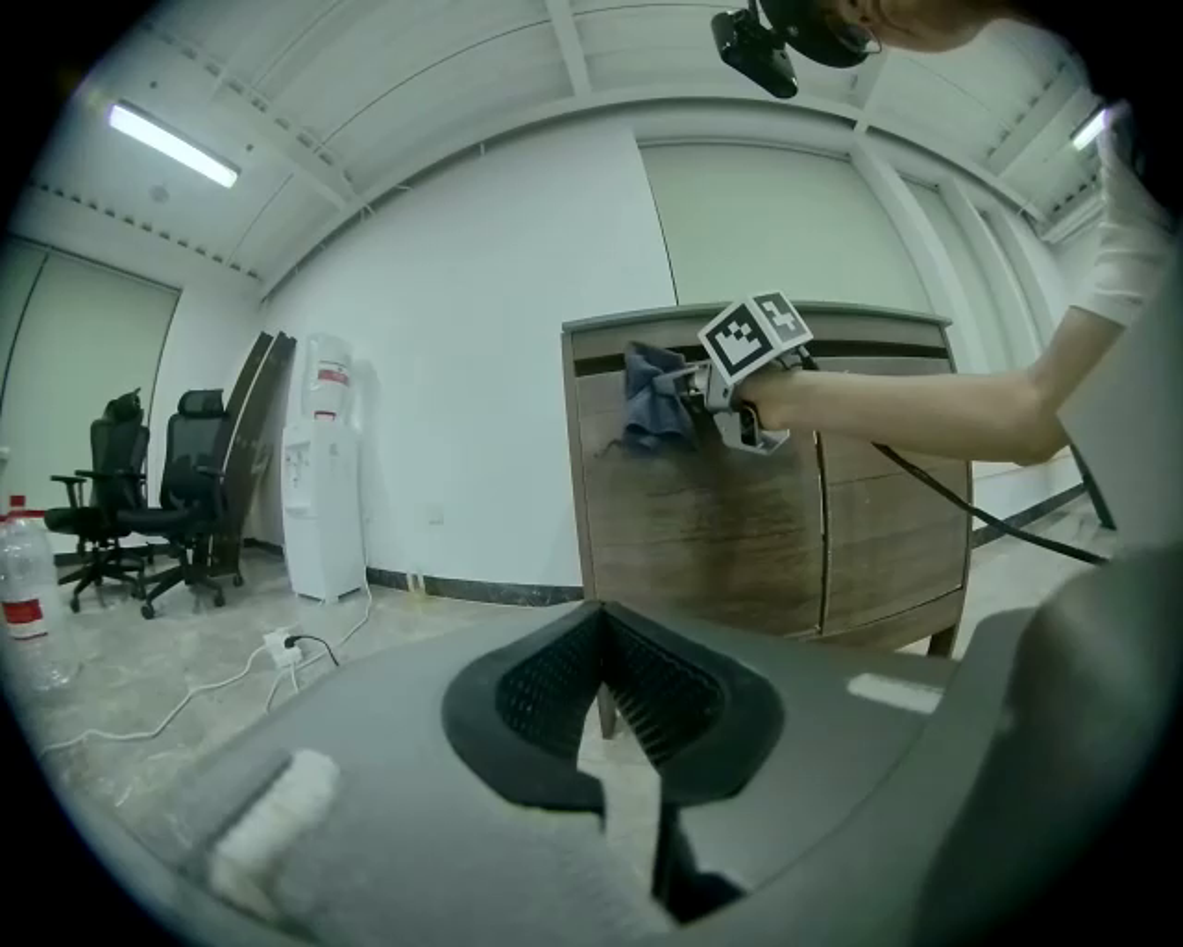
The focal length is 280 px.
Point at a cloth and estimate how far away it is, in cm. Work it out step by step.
Location: (653, 400)
Edge pixels: (658, 348), (658, 442)
Span in pixels = 442 − 348 = 94 px
Real span ≈ 13.3 cm
Depth = focal length × real span ÷ span in pixels = 280 × 13.3 ÷ 94 = 39.6 cm
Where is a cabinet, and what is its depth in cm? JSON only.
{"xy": [779, 539], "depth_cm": 36.1}
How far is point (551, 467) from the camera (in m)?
0.987
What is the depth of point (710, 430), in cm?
38.3
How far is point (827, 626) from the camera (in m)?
0.335
